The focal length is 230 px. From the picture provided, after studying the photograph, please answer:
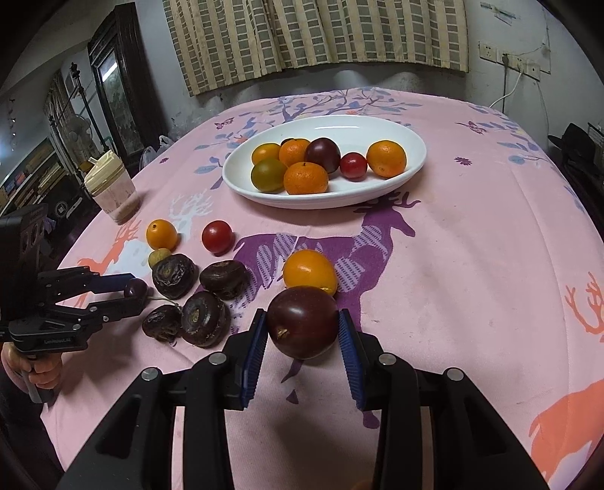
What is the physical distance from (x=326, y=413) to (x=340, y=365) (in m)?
0.032

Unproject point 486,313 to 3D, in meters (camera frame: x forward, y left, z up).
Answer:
(0.122, -0.129, -0.040)

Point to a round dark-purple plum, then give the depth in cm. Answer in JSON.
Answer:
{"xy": [302, 326], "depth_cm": 10.9}

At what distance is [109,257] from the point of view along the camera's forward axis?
263mm

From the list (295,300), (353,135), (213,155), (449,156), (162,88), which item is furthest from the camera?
(162,88)

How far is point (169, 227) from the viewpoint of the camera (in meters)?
0.228

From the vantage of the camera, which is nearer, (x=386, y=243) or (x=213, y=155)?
(x=386, y=243)

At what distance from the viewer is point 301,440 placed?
10.2cm

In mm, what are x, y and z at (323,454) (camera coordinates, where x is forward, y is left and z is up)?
(94, -11, -110)

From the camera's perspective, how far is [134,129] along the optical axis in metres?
1.122

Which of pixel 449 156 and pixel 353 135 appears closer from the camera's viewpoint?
pixel 449 156

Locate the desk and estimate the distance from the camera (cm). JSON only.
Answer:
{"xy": [472, 264], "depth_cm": 14.9}

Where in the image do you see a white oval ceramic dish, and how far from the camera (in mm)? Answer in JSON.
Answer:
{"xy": [415, 151], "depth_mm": 235}

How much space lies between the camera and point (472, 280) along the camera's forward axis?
141mm

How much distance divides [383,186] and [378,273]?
0.074 metres

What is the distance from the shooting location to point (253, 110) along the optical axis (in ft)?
1.794

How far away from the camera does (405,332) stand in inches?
5.23

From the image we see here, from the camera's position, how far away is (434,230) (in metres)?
0.179

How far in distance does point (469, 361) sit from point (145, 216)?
16.64 inches

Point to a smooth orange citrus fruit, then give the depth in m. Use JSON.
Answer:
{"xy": [310, 272], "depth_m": 0.147}

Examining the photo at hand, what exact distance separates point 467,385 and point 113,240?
0.453 m
